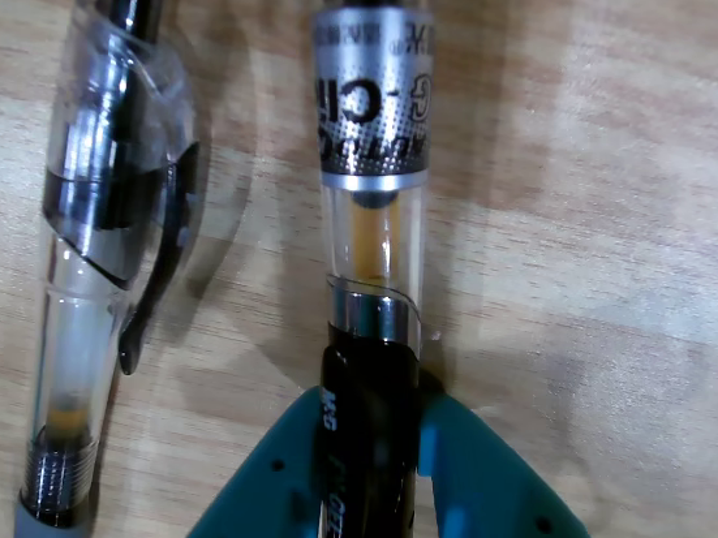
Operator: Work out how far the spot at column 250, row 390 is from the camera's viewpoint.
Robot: 138 mm
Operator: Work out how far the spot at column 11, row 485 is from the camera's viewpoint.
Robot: 148 mm
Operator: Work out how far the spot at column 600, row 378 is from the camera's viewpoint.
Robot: 137 mm
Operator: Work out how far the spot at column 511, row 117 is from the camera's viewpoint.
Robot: 112 mm
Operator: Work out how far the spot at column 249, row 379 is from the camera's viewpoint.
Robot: 137 mm
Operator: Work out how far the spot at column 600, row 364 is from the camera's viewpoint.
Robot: 136 mm
